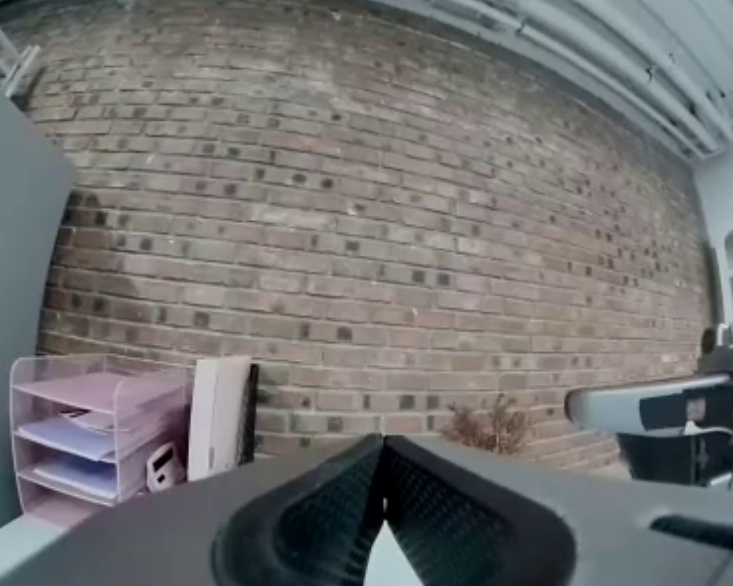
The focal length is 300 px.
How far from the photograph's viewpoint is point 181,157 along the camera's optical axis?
2.386 feet

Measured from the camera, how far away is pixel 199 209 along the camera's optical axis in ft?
2.372

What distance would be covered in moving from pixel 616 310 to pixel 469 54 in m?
1.261

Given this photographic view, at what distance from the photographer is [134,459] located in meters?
0.390

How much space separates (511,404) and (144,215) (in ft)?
3.928

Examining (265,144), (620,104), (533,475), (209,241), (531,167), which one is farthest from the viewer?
(620,104)

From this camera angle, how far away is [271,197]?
771 millimetres

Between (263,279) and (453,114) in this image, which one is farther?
(453,114)

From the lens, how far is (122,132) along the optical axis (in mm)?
691

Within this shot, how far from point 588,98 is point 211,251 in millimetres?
1955

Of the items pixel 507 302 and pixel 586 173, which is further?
pixel 586 173

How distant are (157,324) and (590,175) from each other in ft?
5.602

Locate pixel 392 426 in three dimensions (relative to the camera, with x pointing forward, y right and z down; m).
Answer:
(0.760, 0.068, 0.357)

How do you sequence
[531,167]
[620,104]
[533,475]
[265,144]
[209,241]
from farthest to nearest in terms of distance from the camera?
[620,104] → [531,167] → [265,144] → [209,241] → [533,475]

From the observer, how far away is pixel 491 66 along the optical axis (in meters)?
1.065

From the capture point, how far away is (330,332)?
0.759 m

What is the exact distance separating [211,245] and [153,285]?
18.0 centimetres

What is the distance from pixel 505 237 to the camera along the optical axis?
92.8 cm

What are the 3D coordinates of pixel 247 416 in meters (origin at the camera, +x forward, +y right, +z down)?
(0.633, -0.273, 0.281)

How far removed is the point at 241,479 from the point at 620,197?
68.47 inches

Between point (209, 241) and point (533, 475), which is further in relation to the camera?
point (209, 241)

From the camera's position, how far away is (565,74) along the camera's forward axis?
1.212 m

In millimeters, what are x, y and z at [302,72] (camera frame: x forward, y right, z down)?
(848, -214, -729)
